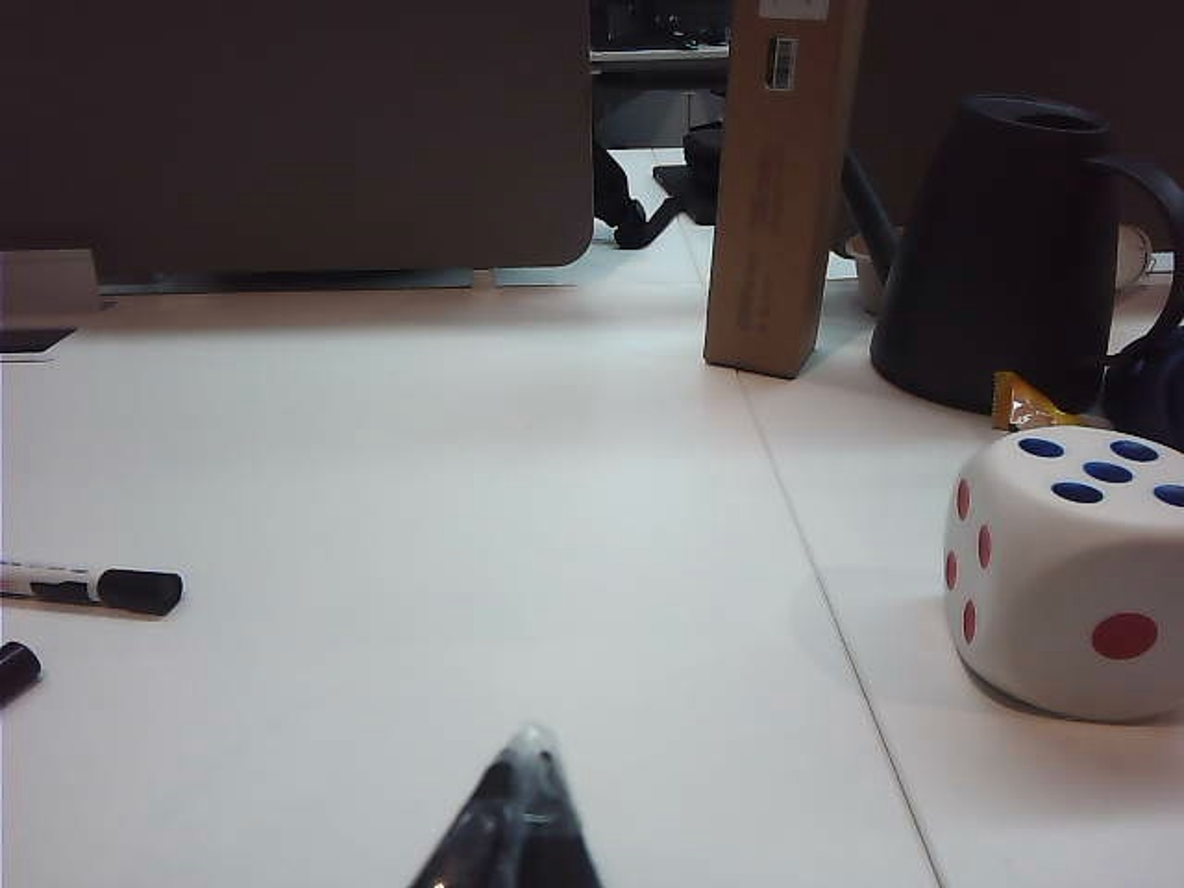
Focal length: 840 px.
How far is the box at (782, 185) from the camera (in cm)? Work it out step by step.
Actual size ≈ 7.8 cm
Edges: (720, 180), (838, 190)
Apparent size = √((838 − 720)² + (190 − 180)²) = 118 px
Distance = focal length × actual size / apparent size = 840 × 7.8 / 118 = 55.5 cm
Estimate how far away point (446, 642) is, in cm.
35.6
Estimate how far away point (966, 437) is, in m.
0.527
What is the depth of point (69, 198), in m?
0.733
